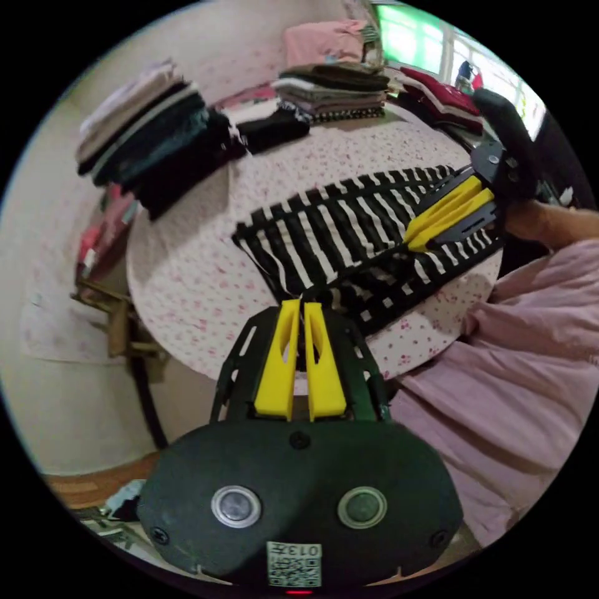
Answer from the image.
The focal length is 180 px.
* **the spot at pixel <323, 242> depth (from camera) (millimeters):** 333
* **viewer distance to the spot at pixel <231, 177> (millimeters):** 440
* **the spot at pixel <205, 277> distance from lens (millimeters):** 378
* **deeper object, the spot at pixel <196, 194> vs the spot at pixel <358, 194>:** spot at pixel <196, 194>
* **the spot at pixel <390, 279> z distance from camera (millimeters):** 296
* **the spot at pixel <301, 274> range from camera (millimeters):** 324
